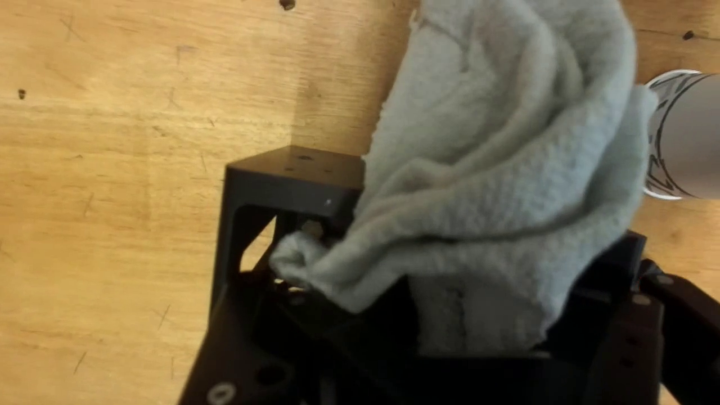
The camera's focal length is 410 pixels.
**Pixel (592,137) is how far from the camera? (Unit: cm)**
roughly 9 cm

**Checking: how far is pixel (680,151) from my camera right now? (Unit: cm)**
roughly 21 cm

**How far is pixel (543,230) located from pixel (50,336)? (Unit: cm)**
roughly 32 cm

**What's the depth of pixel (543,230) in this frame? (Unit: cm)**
roughly 9 cm

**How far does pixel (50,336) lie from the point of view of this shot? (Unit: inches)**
roughly 11 in

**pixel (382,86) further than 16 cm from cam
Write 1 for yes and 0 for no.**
1

